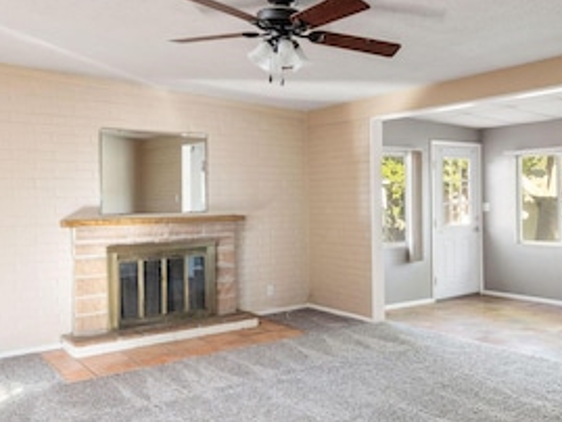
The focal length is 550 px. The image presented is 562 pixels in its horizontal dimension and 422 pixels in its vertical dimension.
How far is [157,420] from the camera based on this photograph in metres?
3.49

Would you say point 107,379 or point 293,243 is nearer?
point 107,379

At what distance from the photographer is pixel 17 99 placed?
5.11m

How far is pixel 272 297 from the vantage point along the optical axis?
262 inches

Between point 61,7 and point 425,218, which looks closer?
point 61,7

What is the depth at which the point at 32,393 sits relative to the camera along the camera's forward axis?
4.08 metres

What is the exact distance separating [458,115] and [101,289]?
177 inches

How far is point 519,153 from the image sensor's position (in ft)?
23.3

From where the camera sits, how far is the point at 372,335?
5366 mm

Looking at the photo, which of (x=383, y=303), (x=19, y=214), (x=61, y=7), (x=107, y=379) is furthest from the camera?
(x=383, y=303)

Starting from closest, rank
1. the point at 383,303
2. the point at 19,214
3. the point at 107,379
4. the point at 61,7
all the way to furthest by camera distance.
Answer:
the point at 61,7, the point at 107,379, the point at 19,214, the point at 383,303

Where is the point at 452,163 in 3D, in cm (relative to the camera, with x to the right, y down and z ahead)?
(242, -65, 737)

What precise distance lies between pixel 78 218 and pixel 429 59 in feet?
11.4

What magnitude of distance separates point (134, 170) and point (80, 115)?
28.5 inches

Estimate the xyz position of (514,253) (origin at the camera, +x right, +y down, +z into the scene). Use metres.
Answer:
(3.27, 0.59, 7.22)

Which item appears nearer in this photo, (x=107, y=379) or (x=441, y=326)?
(x=107, y=379)

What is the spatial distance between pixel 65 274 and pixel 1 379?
1134 millimetres

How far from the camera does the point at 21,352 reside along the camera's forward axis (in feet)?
16.8

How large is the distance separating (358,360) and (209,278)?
2.08 meters

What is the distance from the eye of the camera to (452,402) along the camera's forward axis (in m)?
3.54

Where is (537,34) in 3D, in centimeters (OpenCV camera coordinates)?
(179, -122, 358)

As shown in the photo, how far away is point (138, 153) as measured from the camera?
5.78 meters

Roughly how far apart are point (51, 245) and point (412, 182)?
427cm
